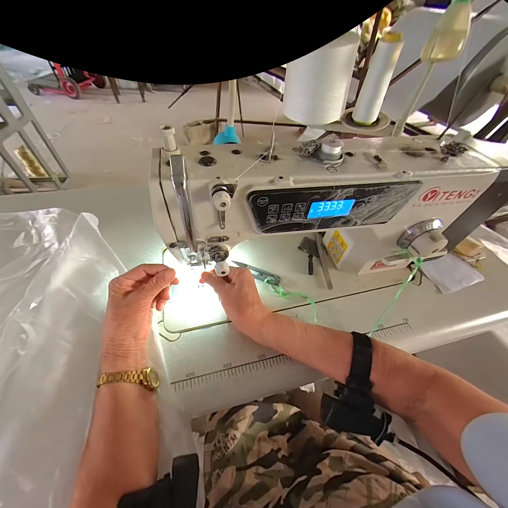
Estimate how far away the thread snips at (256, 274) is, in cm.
40.7
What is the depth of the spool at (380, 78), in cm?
49.8
